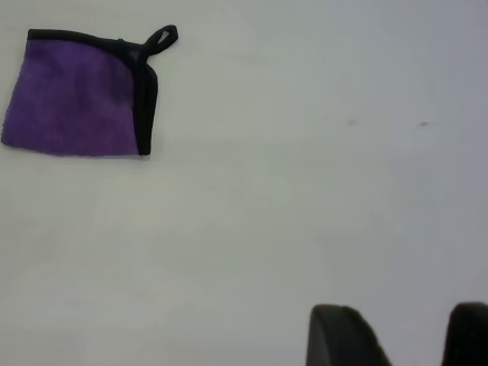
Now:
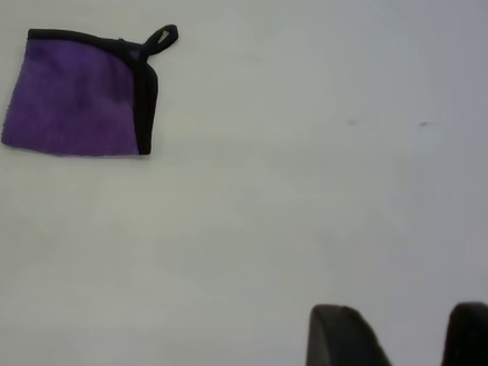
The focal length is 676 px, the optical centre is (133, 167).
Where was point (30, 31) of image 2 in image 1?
[30, 31]
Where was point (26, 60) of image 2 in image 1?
[26, 60]
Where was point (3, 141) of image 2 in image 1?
[3, 142]
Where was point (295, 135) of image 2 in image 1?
[295, 135]
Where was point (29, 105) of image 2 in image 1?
[29, 105]
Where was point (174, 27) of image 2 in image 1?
[174, 27]
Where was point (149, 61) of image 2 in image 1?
[149, 62]
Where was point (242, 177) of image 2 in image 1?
[241, 177]
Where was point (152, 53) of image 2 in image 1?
[151, 54]
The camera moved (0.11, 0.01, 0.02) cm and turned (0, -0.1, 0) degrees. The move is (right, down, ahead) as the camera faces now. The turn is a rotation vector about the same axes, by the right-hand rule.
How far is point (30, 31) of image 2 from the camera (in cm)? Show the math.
Match in image 1: (30, 31)
Lens distortion: small
Corrected for the turn = (30, 31) rotated by (0, 0.1, 0) degrees = (31, 31)
Shift in x = 31 - 30 = 1 px, too small to triangulate
Depth by eye ≈ 58.6 cm
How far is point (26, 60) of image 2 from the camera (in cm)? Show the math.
Match in image 1: (26, 60)
Lens distortion: small
Corrected for the turn = (26, 60) rotated by (0, 0.1, 0) degrees = (27, 60)
Shift in x = 27 - 26 = 1 px, too small to triangulate
Depth by eye ≈ 57.4 cm
